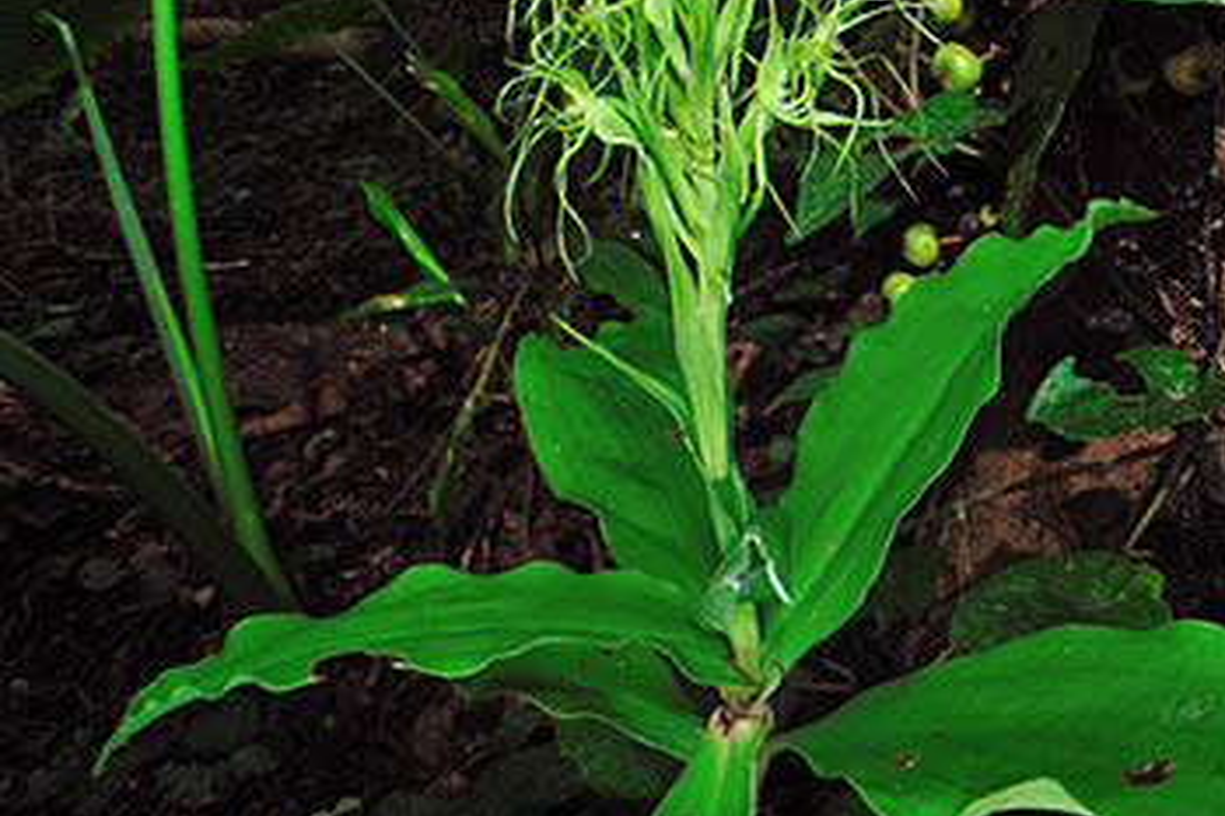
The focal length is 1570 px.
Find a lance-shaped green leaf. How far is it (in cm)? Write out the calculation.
Location: (449, 632)
Edge pixels: (127, 709), (673, 604)
Size in pixels = √((673 − 127)² + (709 − 604)²) = 556 px
Real size ≈ 16.8 cm
Depth = focal length × real size ÷ size in pixels = 1570 × 16.8 ÷ 556 = 47.4 cm
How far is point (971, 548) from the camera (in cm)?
66.9
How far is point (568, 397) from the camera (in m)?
0.582
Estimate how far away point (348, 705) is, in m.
0.840
